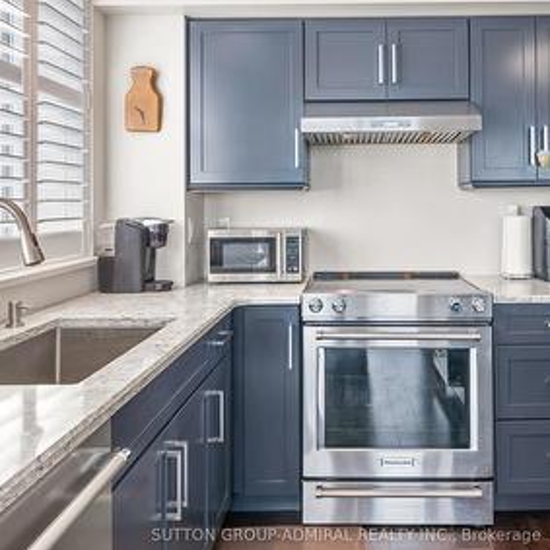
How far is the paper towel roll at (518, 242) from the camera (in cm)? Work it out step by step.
Edge pixels: (516, 205), (516, 279)
True size ≈ 37.5 cm
Size in pixels = 279 - 205 = 74 px
Focal length ≈ 580 px
Depth = focal length × true size / size in pixels = 580 × 37.5 / 74 = 293.9 cm
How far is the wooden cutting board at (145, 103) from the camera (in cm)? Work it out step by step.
Edge pixels: (144, 65), (142, 133)
True size ≈ 32.4 cm
Size in pixels = √((144 - 142)² + (133 - 65)²) = 68 px
Depth = focal length × true size / size in pixels = 580 × 32.4 / 68 = 276.4 cm
